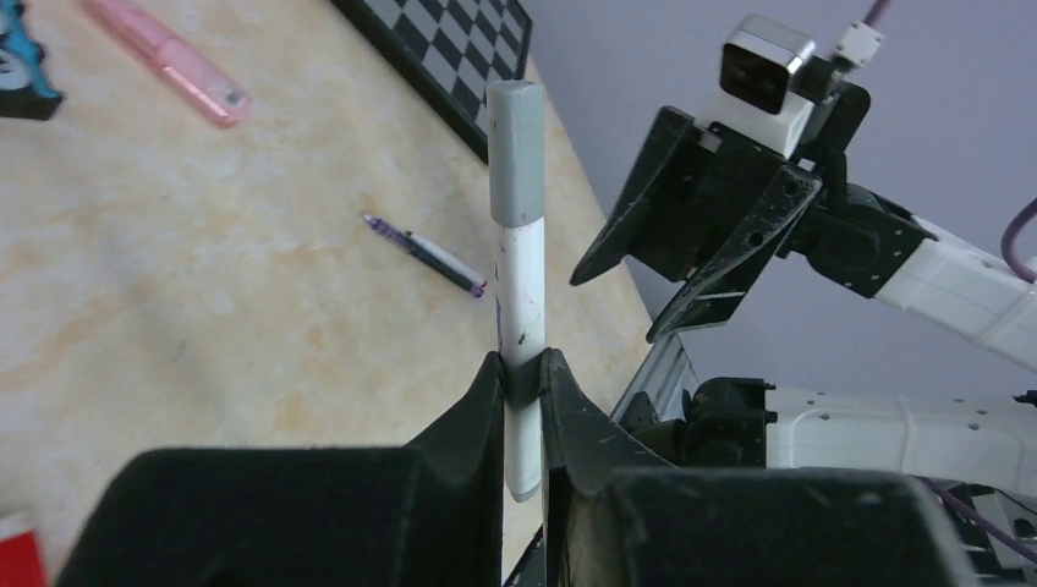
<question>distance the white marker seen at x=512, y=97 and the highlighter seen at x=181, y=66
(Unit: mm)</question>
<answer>Approximately 261 mm.</answer>
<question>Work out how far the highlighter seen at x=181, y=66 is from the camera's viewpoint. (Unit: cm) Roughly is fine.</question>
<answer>Approximately 28 cm.</answer>
